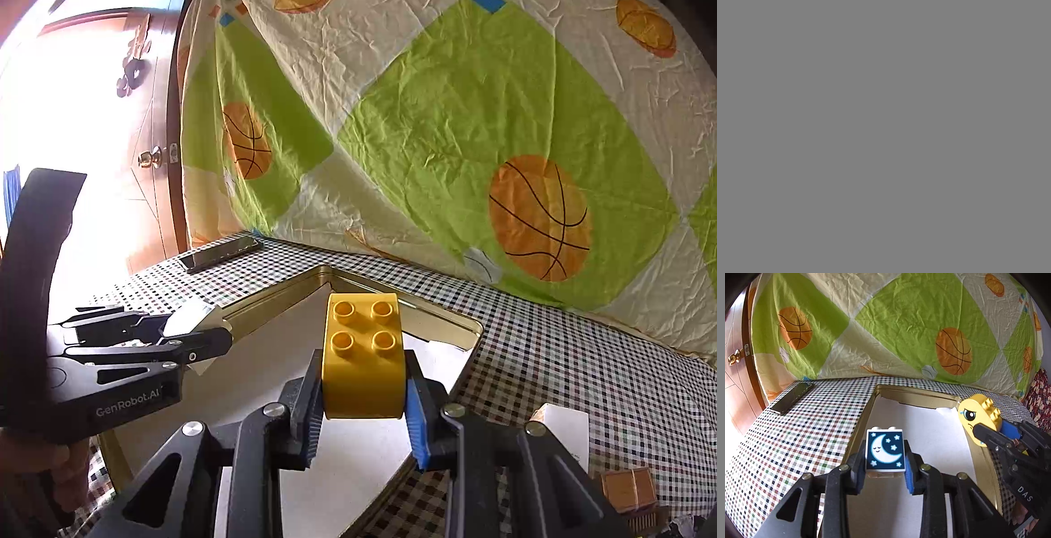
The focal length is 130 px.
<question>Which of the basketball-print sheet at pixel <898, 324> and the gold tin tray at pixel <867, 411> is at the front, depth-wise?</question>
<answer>gold tin tray</answer>
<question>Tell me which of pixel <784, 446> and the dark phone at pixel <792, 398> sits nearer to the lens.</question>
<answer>pixel <784, 446></answer>
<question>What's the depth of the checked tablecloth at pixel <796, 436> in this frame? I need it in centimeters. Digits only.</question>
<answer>19.6</answer>
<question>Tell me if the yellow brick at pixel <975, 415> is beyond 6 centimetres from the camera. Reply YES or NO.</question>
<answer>YES</answer>
